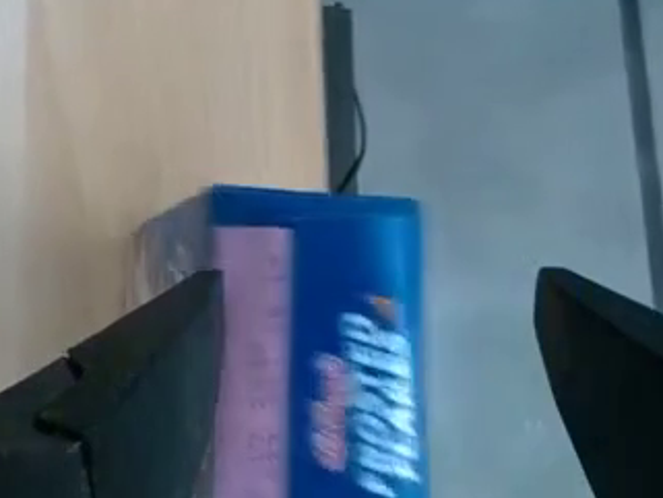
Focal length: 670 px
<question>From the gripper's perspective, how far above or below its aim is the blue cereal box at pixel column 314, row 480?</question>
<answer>Shift 30 mm down to line up.</answer>
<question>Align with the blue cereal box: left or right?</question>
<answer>Left, as far as I can tell.</answer>
